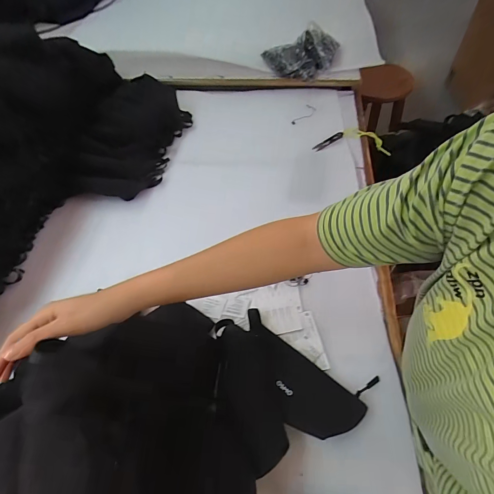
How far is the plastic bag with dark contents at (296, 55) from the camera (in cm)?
94.4
